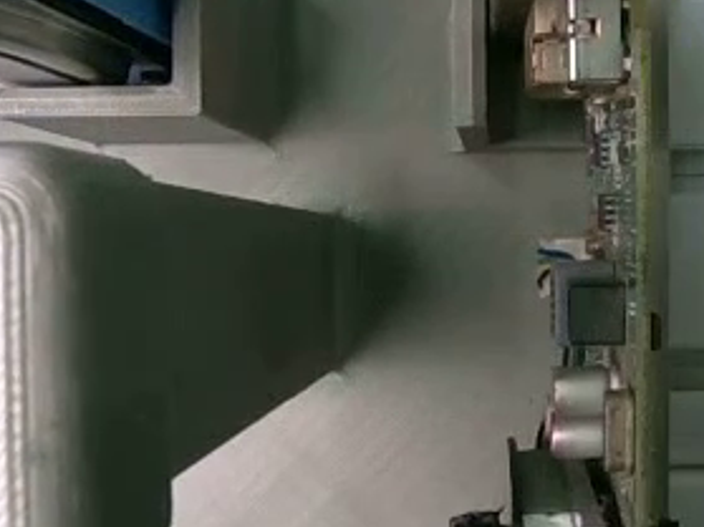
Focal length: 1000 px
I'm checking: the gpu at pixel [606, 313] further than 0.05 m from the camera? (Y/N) Y
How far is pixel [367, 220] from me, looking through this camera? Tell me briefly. In camera coordinates, pixel [367, 220] has a depth of 0.197 m.
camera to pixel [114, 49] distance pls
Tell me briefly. Pixel [114, 49] has a depth from the camera of 0.156 m.
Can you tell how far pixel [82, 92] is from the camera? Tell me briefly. The depth at pixel [82, 92] is 0.165 m.
